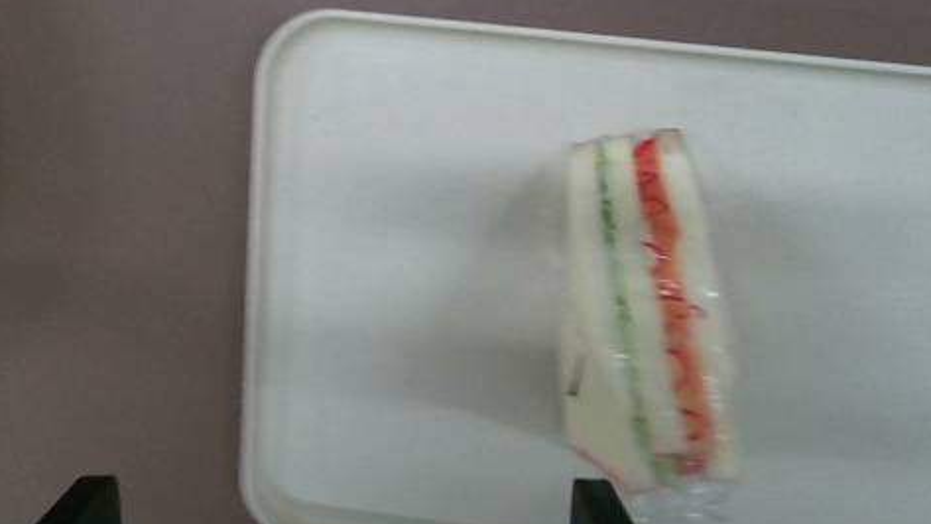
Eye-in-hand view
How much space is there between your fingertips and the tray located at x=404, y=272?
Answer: It's 0.197m.
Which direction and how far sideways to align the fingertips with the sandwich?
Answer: Around 0.099m right.
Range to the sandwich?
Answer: It's about 0.263m away.
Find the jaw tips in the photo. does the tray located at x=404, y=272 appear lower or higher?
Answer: The tray located at x=404, y=272 is higher in the photo.
